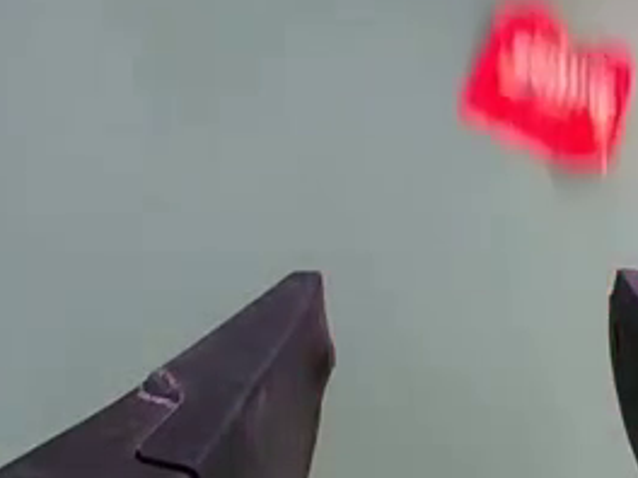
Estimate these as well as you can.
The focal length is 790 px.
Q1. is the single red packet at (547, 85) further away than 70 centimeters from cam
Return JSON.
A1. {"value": false}

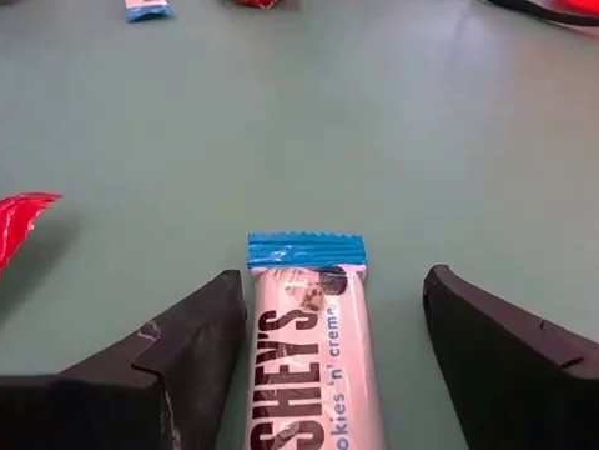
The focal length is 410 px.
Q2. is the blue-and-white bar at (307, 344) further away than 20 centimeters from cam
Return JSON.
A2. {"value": false}

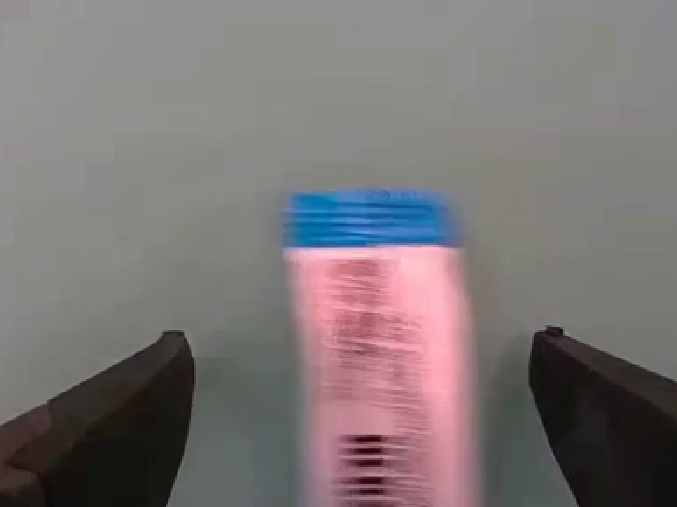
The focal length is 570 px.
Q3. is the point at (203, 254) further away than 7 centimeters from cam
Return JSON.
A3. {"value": true}

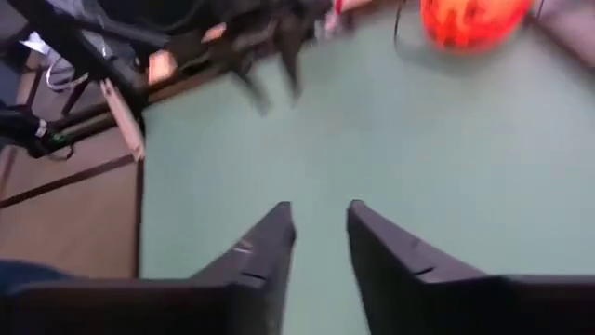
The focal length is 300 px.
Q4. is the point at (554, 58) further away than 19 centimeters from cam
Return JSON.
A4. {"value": true}

